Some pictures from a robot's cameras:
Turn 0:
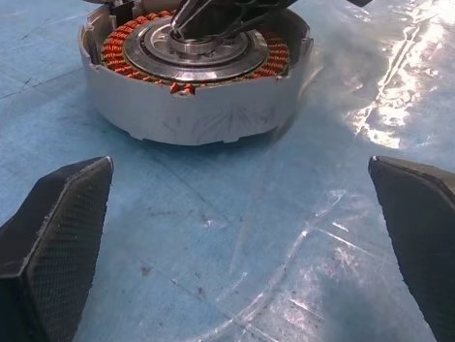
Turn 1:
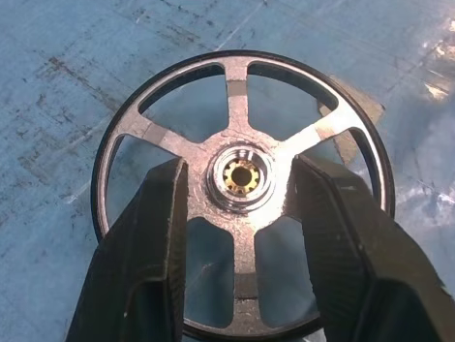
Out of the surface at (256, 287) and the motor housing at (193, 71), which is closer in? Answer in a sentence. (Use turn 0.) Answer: Comparing how far the surface at (256, 287) and the motor housing at (193, 71) are from the camera, the nearer is the surface at (256, 287).
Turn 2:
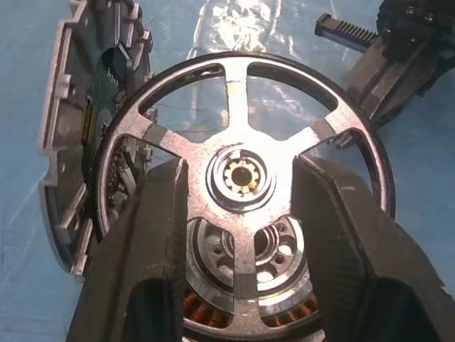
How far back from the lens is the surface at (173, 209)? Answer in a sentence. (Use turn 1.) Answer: The photo places the surface at (173, 209) at a depth of 0.071 metres.
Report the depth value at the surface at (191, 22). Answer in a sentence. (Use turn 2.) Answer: Seen from the camera, the surface at (191, 22) lies at a depth of 0.298 metres.
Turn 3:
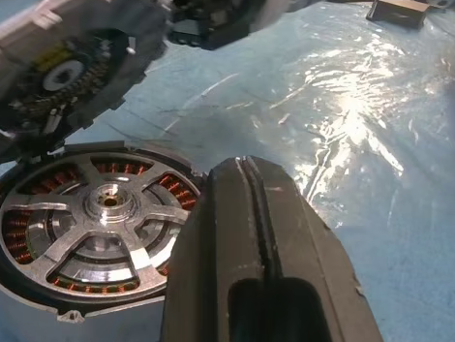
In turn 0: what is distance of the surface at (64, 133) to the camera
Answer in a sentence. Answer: The depth of the surface at (64, 133) is 0.150 metres.
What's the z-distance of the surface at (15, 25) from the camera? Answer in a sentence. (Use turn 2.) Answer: The camera is separated from the surface at (15, 25) by 0.286 metres.
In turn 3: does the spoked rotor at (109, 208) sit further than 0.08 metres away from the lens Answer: Yep.
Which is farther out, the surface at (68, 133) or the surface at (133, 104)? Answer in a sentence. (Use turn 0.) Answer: Between the surface at (68, 133) and the surface at (133, 104), the more distant from the lens is the surface at (68, 133).
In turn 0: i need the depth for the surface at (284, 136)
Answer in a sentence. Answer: From the look of it, the surface at (284, 136) is 0.158 metres from the camera.
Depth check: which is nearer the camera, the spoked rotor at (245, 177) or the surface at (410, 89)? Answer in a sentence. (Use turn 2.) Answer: Comparing the spoked rotor at (245, 177) and the surface at (410, 89), the smaller distance from the camera belongs to the spoked rotor at (245, 177).
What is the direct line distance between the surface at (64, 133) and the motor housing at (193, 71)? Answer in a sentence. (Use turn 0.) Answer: The straight-line distance between the surface at (64, 133) and the motor housing at (193, 71) is 0.059 metres.
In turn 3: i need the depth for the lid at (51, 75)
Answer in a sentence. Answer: Seen from the camera, the lid at (51, 75) lies at a depth of 0.121 metres.
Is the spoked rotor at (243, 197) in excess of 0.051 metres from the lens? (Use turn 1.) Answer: Yep.
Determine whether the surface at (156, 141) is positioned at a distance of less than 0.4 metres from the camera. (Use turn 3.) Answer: Yep.
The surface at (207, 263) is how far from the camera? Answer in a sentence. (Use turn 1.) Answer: The camera depth at the surface at (207, 263) is 0.122 metres.
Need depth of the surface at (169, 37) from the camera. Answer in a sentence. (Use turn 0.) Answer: The z-distance from the camera to the surface at (169, 37) is 0.147 metres.
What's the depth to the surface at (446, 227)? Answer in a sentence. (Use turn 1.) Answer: The depth of the surface at (446, 227) is 0.127 metres.
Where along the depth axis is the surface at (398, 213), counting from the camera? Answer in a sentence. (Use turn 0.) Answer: The surface at (398, 213) lies at roughly 0.092 metres from the camera.
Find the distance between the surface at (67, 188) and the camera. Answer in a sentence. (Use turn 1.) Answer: In camera coordinates, the surface at (67, 188) has a depth of 0.133 metres.
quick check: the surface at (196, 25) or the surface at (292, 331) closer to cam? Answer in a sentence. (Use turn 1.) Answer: The nearer to the camera, of the surface at (196, 25) and the surface at (292, 331), is the surface at (292, 331).
